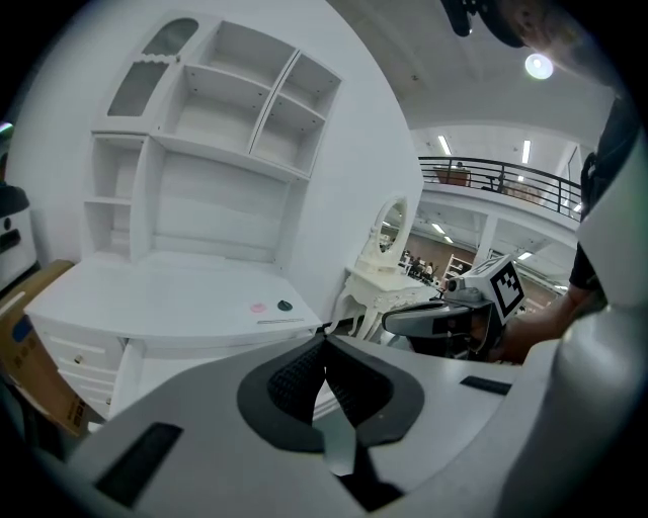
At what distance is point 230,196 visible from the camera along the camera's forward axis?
70.8 centimetres

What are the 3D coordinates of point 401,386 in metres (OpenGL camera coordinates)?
(0.030, -0.048, -0.045)

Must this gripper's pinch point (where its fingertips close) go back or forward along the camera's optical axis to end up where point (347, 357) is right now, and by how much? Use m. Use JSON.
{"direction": "back", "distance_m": 0.031}

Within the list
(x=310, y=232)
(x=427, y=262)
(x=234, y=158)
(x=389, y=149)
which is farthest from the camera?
(x=427, y=262)

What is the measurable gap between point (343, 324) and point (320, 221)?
4.206 feet

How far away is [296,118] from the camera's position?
0.616m

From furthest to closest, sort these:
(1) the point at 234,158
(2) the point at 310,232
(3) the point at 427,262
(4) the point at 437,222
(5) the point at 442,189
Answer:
(3) the point at 427,262 → (4) the point at 437,222 → (5) the point at 442,189 → (2) the point at 310,232 → (1) the point at 234,158

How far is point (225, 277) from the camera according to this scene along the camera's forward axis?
1.943 feet

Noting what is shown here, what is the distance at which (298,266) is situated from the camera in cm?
110.2

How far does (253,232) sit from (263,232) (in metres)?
0.061

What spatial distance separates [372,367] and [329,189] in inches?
43.47

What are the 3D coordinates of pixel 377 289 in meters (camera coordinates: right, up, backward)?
(0.424, -0.230, -1.147)

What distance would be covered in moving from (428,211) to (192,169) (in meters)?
5.866

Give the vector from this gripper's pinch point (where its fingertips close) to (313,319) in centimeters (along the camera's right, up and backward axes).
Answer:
(-4.2, -15.9, -42.1)

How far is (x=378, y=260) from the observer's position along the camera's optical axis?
1.546m

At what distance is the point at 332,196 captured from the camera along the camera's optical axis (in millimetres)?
1056

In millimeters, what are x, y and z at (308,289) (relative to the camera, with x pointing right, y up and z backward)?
(-119, -243, -1242)

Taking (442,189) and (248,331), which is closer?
(248,331)

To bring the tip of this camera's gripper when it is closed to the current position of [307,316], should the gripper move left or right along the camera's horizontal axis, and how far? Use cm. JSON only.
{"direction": "left", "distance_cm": 6.5}

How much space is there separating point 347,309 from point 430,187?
3841 mm

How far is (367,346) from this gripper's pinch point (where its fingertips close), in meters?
0.028

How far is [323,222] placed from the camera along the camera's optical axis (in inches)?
43.05

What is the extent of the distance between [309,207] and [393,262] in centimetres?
135.7

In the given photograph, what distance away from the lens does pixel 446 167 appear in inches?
120.03

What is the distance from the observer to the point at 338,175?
3.338 feet

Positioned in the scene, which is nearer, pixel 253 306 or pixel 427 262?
pixel 253 306

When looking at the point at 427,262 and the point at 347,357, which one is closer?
the point at 347,357
